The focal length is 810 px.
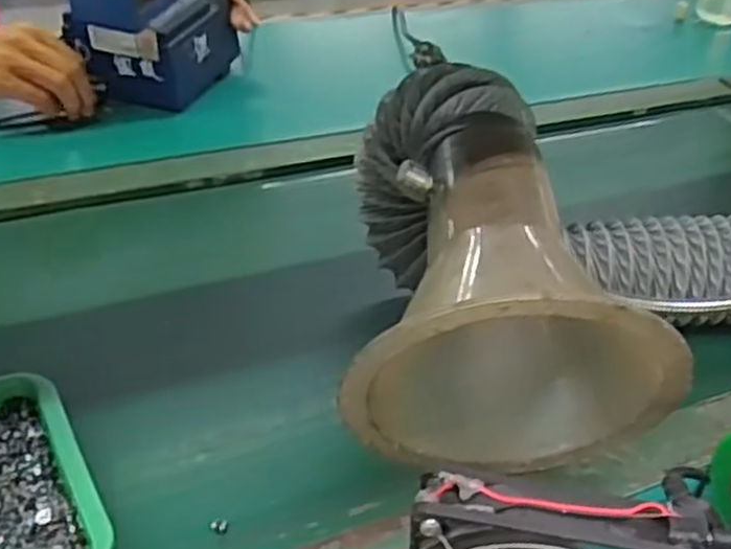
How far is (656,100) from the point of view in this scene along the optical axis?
92.7cm

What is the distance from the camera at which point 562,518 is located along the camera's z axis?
12.03 inches

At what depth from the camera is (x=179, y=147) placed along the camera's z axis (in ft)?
2.83

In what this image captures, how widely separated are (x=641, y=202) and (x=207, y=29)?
1.587ft

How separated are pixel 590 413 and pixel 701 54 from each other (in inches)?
34.37

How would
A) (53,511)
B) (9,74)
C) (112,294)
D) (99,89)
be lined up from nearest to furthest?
1. (53,511)
2. (112,294)
3. (9,74)
4. (99,89)

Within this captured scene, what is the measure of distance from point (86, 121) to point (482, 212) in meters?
0.54

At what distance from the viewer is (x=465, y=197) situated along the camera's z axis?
17.99 inches

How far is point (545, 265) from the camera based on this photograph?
0.41 meters

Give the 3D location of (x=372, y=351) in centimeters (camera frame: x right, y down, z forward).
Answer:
(0.4, 3.6, 37.0)

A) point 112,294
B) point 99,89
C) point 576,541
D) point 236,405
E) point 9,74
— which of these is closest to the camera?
point 576,541

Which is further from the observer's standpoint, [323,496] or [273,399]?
[273,399]

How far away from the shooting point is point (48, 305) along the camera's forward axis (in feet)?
2.06

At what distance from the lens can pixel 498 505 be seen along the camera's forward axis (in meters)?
0.31

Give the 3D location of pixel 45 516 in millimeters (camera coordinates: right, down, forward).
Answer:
(-169, 130, 448)

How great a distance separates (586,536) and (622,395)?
14.1 cm

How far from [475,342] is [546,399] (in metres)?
0.05

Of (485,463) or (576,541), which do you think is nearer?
(576,541)

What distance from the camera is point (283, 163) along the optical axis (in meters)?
0.79

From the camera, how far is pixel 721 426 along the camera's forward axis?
0.52m

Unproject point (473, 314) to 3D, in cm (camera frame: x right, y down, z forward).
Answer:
(4.8, 1.8, 35.0)

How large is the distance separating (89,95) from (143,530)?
0.50 metres

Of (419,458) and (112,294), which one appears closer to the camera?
(419,458)
